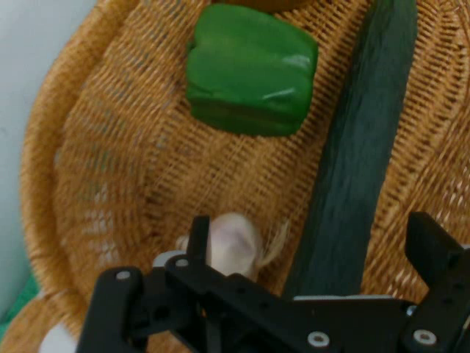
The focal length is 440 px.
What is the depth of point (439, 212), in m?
0.284
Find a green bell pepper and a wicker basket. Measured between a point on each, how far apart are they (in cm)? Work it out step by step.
Green bell pepper: pixel (252, 62), depth ~ 26.5 cm
Wicker basket: pixel (121, 168), depth ~ 30.6 cm
Gap across the image ~ 10.8 cm
Depth gap = 30.6 - 26.5 = 4.1 cm
Distance = sqrt(gap across the image**2 + depth gap**2) = sqrt(10.8**2 + 4.1**2) = 11.6 cm
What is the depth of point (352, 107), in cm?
25.0
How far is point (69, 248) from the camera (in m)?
0.279
